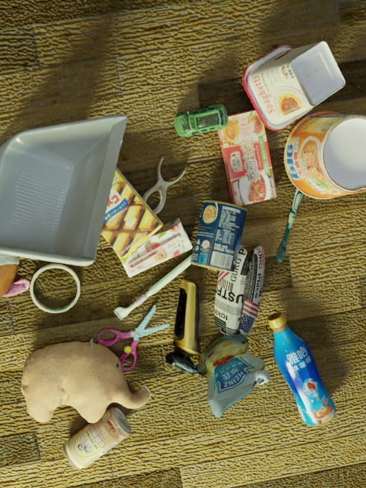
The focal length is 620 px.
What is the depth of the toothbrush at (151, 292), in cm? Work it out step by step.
Edge pixels: (116, 316), (191, 261)
True size across the line of sight: about 16.2 cm
Size in the image = sqrt((191 - 116)^2 + (316 - 261)^2) = 93 px
Depth = focal length * true size / size in the image = 620 * 16.2 / 93 = 108.0 cm
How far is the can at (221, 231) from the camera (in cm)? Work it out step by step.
Edge pixels: (226, 202), (212, 269)
True size across the line of sight: about 11.3 cm
Size in the image = sqrt((226 - 212)^2 + (269 - 202)^2) = 68 px
Depth = focal length * true size / size in the image = 620 * 11.3 / 68 = 103.0 cm
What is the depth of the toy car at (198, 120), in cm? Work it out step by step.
Edge pixels: (174, 127), (227, 115)
True size across the line of sight: about 8.8 cm
Size in the image = sqrt((227 - 174)^2 + (127 - 115)^2) = 54 px
Depth = focal length * true size / size in the image = 620 * 8.8 / 54 = 101.0 cm
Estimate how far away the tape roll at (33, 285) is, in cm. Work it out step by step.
Edge pixels: (29, 288), (81, 288)
True size across the line of sight: about 9.0 cm
Size in the image = 81 - 29 = 52 px
Depth = focal length * true size / size in the image = 620 * 9.0 / 52 = 107.3 cm
